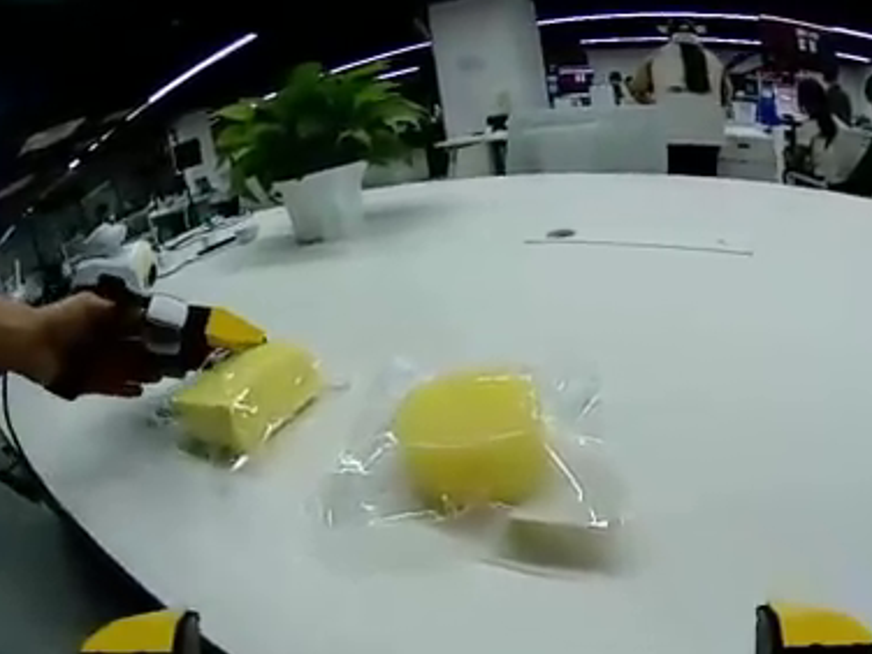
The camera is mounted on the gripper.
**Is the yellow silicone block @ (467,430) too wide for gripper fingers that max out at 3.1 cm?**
Yep

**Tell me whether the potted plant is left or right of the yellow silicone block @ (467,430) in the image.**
Left

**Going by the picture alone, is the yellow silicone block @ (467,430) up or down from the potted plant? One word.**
Down

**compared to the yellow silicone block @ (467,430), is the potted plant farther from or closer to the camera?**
Farther

